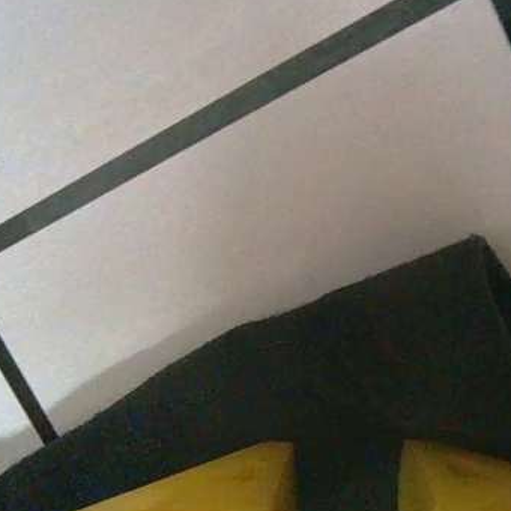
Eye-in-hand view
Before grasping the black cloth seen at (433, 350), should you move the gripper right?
Yes

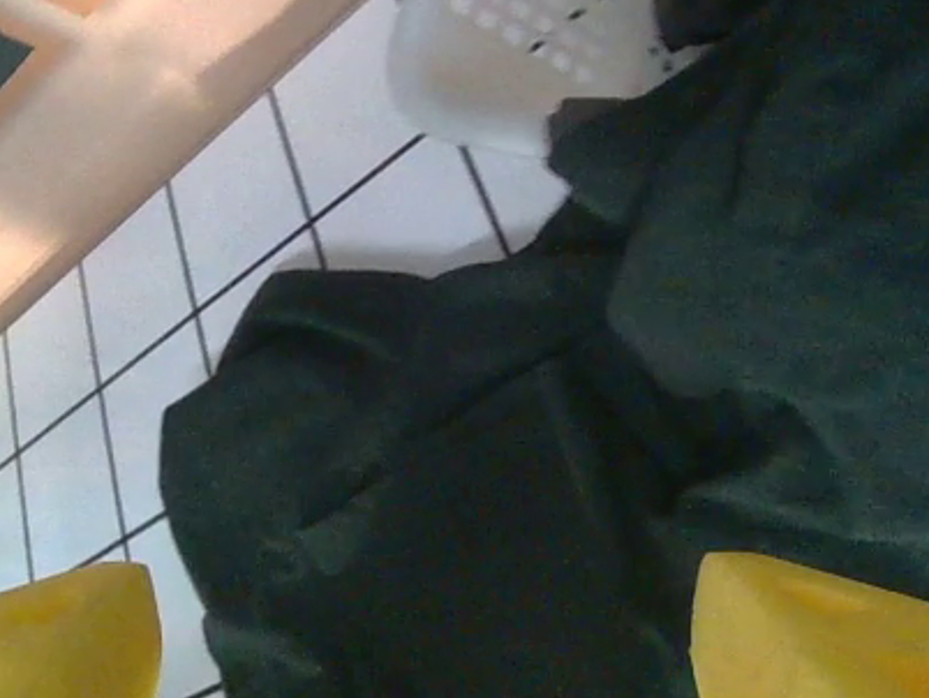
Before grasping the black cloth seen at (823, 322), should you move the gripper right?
Yes

